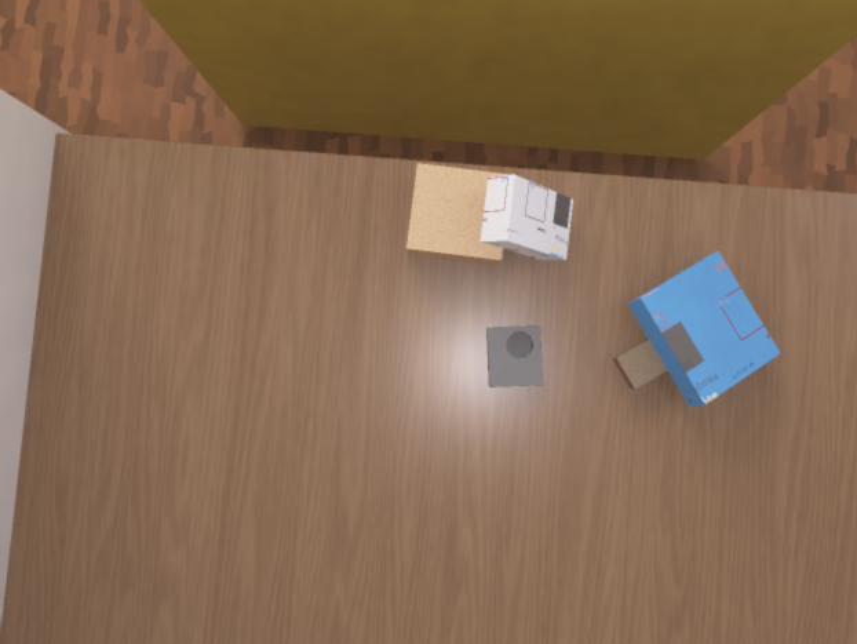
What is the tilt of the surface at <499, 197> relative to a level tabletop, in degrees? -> 44
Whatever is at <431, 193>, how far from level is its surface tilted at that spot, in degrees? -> 0
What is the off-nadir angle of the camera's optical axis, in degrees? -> 4
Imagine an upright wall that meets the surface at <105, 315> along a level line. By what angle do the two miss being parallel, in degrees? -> 90
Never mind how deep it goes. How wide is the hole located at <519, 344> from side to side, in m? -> 0.031
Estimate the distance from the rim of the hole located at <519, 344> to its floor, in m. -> 0.012
